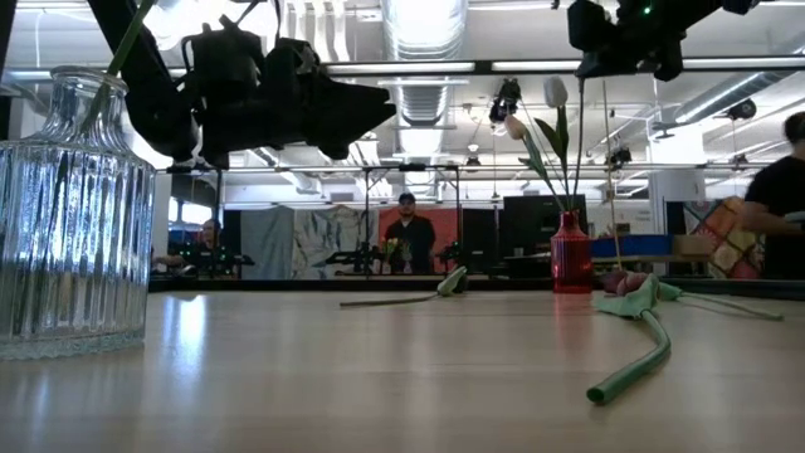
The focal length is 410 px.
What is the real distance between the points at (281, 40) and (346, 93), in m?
0.101
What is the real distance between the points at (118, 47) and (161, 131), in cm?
10.0
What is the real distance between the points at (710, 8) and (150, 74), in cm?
61.0
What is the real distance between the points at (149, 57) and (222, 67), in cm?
7.2
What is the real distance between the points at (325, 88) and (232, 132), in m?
0.117
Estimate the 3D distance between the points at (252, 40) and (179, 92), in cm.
10.9
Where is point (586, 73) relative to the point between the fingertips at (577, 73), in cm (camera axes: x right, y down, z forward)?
0.4, 0.8, -2.2
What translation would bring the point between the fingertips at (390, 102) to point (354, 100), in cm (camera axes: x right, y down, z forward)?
-3.6, 0.5, -2.6
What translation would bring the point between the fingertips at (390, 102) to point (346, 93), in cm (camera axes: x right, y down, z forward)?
-4.4, -0.2, -2.5
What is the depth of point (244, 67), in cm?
45.8
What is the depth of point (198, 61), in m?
0.457
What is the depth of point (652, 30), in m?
0.499
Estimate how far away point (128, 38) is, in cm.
42.7
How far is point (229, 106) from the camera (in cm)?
44.4
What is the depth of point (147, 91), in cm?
41.7
